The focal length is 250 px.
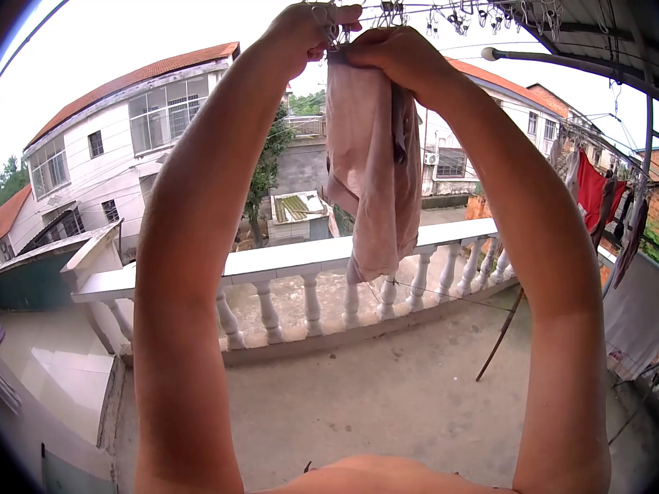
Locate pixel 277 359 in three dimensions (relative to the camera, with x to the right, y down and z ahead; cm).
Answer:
(-36.2, 77.2, 159.4)

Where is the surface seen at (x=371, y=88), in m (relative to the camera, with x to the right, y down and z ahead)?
(0.041, -0.159, 0.216)

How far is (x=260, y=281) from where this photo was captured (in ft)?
4.241

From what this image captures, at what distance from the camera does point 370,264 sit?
0.288 m

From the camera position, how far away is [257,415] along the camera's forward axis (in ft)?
4.074

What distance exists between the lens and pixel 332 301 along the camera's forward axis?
20.383 ft

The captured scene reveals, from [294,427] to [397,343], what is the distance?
947 mm

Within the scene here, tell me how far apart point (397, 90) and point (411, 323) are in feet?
6.116

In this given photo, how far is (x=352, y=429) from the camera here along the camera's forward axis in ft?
3.874

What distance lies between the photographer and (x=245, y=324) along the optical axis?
5.742 m

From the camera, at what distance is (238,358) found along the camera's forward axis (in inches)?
60.43

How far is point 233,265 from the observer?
4.062ft

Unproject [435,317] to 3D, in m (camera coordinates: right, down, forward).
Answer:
(0.869, 0.584, 1.900)

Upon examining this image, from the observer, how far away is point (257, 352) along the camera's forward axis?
5.113ft

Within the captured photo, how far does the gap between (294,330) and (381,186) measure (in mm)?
1503
